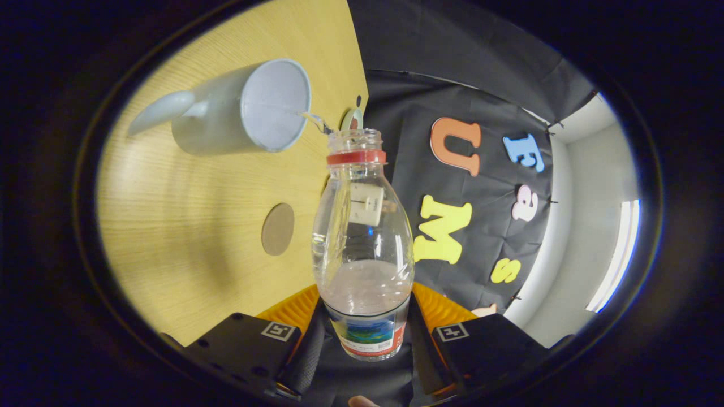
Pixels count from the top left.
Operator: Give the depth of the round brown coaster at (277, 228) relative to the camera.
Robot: 12.0 inches
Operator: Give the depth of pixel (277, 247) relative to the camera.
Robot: 12.2 inches
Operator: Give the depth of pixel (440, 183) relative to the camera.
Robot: 31.0 inches
